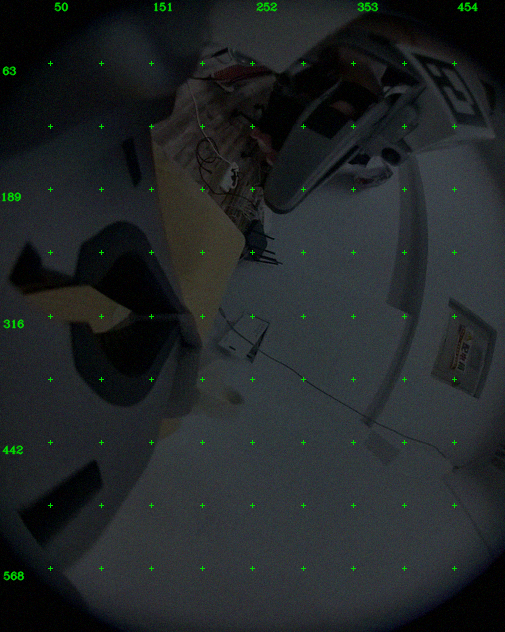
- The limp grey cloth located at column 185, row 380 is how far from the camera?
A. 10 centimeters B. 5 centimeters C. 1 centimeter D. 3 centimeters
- A.
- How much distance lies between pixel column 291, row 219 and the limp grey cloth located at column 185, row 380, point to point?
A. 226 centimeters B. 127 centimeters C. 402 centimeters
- B.
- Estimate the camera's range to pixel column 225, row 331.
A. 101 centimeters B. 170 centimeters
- A.
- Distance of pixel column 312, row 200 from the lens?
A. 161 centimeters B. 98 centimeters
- B.
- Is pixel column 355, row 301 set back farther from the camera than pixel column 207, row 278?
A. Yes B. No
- A.
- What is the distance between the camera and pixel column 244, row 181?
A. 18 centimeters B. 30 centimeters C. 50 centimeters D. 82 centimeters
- D.
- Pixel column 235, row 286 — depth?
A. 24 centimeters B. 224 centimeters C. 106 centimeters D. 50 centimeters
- C.
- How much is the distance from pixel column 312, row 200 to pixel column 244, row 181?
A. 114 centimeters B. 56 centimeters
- B.
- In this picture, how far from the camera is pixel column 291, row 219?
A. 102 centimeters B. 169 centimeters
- A.
